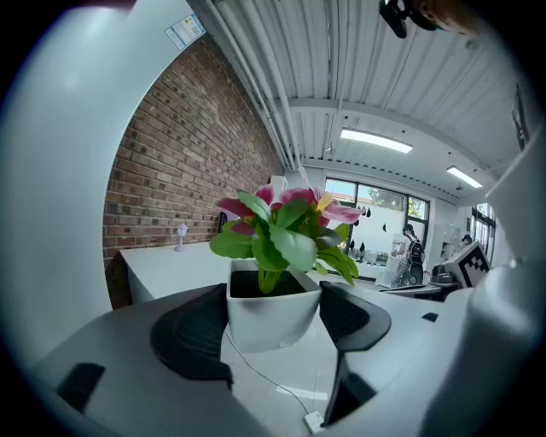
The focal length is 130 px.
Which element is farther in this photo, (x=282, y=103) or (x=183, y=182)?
(x=282, y=103)

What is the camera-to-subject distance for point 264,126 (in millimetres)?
1837

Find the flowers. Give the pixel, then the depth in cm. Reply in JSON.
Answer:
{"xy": [283, 224], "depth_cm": 8.5}

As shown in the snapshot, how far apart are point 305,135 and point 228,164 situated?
1939 mm

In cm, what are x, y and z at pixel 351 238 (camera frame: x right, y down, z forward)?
(213.4, 53.4, 316.5)

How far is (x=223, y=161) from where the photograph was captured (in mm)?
1193

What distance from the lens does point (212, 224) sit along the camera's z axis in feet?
4.054

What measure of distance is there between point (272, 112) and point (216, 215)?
156.6cm

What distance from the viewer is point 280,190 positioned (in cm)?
233.7

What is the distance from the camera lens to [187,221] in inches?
36.69

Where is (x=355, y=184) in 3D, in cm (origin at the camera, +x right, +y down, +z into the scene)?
(231.6, -95.8, 318.1)

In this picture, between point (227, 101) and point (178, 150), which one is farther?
point (227, 101)

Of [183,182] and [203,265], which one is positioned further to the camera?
[183,182]

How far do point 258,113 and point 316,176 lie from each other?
2230mm

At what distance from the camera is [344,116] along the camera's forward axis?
1574 mm

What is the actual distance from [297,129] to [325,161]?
1.336m

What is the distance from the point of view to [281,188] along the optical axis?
2331 mm

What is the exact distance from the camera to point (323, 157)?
9.857 feet
